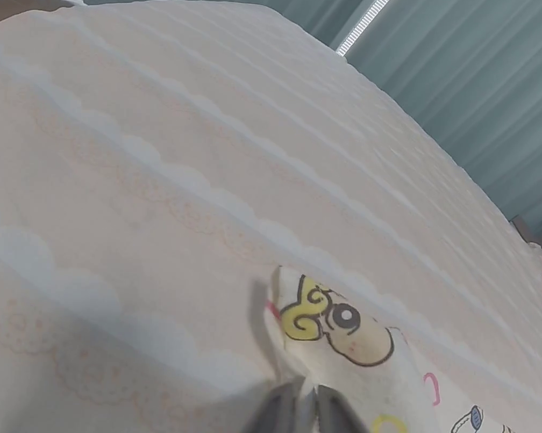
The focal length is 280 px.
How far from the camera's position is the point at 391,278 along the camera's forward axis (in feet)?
0.560

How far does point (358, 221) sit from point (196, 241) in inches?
4.84

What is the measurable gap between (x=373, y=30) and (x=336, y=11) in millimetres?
163

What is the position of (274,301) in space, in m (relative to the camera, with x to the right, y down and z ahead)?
(0.001, 0.032, 0.104)

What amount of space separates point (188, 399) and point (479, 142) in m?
1.501

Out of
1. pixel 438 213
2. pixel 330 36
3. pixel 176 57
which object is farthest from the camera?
pixel 330 36

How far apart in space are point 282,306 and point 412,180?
315 mm

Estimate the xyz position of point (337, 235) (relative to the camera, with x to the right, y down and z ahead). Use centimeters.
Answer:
(4.1, 1.1, 17.0)

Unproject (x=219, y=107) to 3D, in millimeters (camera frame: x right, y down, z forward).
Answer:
(-38, -80, 200)

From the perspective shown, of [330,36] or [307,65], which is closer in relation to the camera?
[307,65]

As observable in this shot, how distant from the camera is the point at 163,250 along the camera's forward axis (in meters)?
0.106

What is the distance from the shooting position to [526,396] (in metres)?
0.172

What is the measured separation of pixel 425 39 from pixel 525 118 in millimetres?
621

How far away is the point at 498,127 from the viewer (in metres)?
1.027

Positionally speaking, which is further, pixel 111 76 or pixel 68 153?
pixel 111 76

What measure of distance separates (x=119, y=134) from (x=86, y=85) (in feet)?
0.163

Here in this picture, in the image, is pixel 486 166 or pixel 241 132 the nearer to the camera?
pixel 241 132

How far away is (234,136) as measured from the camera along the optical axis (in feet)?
0.603

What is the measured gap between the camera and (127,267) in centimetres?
9.4

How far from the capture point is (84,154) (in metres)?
0.116

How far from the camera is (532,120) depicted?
947 mm

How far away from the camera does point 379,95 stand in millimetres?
680

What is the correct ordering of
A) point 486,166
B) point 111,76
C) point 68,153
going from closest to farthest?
point 68,153, point 111,76, point 486,166
